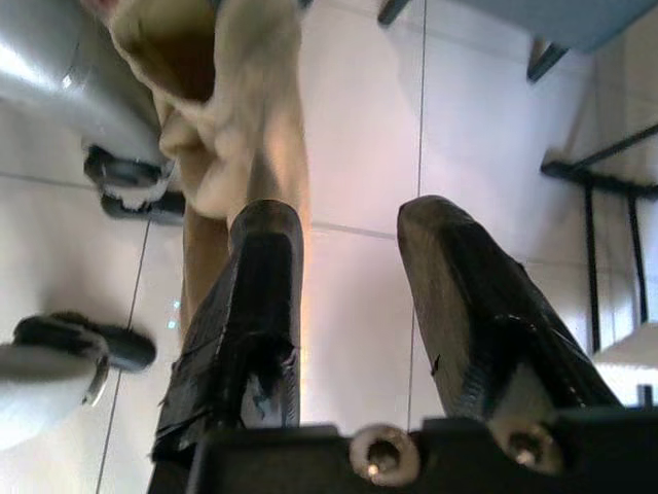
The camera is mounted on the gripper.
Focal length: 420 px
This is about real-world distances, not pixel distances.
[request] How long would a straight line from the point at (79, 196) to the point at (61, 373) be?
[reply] 451 millimetres
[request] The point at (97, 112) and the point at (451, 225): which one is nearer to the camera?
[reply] the point at (451, 225)
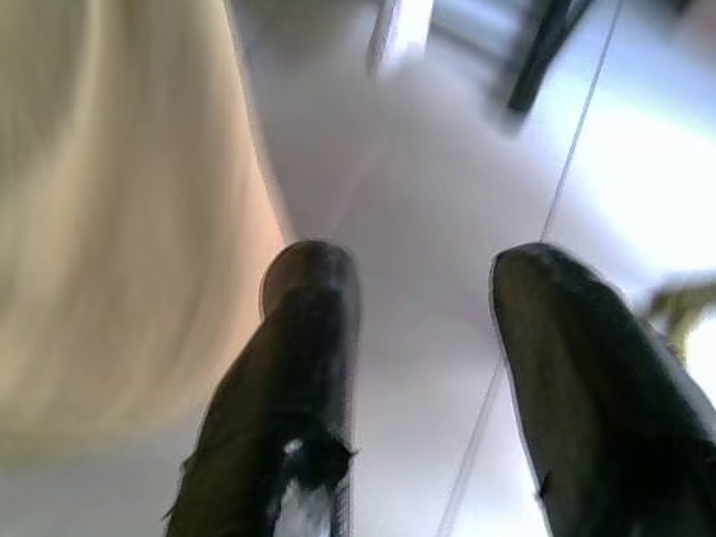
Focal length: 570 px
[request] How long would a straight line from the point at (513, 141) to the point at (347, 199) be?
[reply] 308 millimetres
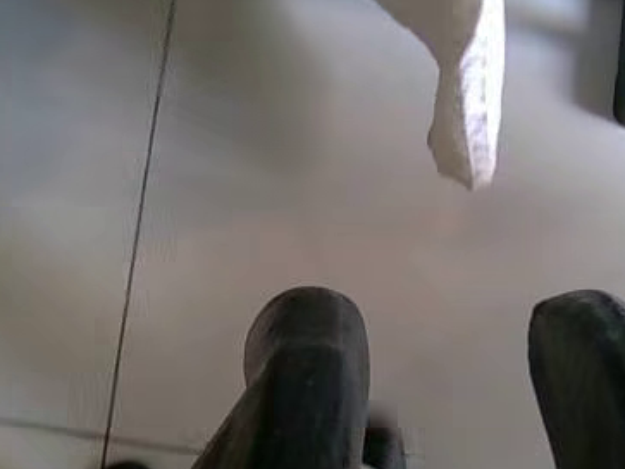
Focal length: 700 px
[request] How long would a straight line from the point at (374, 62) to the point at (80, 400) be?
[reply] 407 millimetres
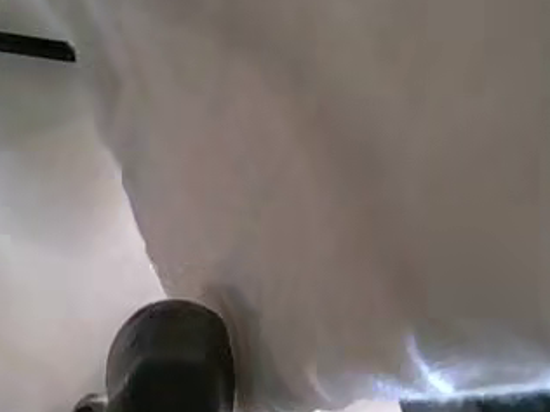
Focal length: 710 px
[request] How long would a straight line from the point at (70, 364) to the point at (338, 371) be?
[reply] 557 millimetres
